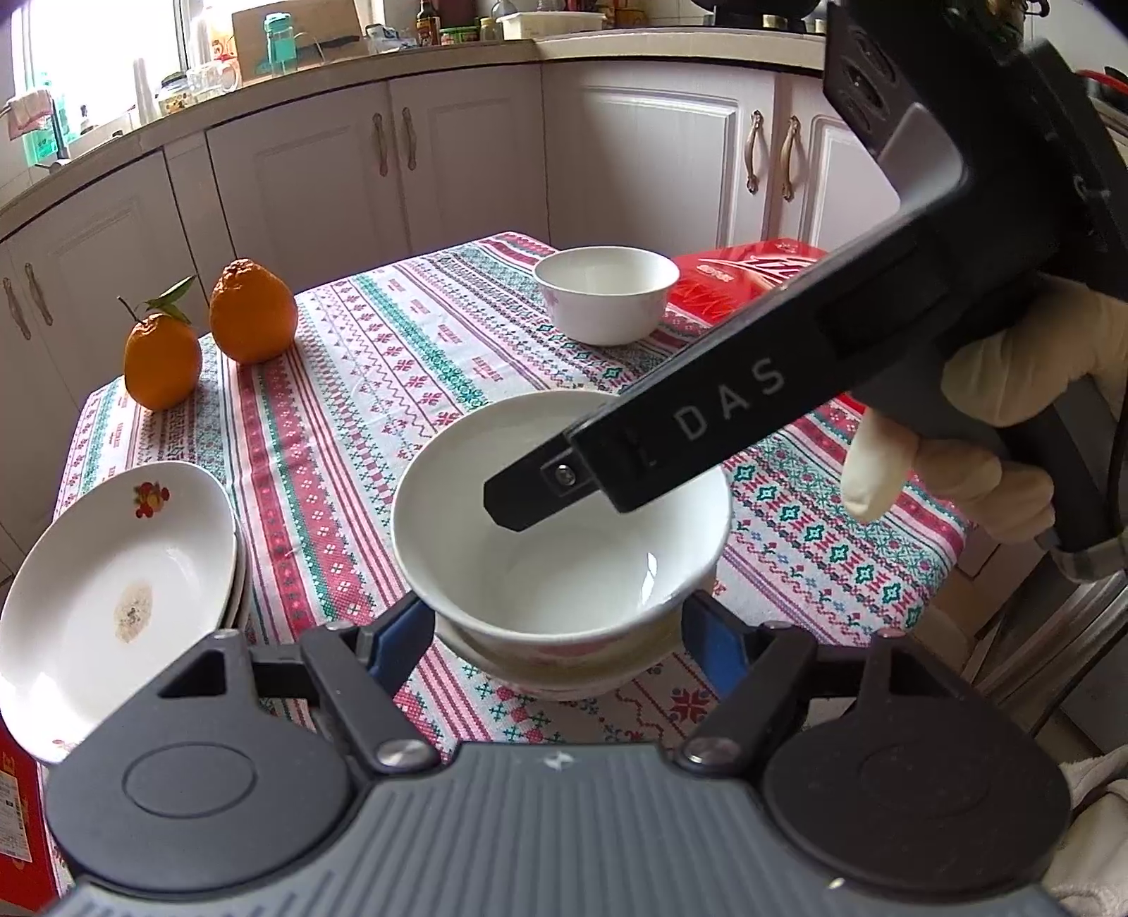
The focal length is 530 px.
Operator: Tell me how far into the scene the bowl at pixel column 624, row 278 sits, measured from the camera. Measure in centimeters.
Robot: 41.6
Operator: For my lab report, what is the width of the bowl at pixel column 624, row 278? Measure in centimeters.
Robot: 8.8
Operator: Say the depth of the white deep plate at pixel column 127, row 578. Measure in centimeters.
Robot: 21.3
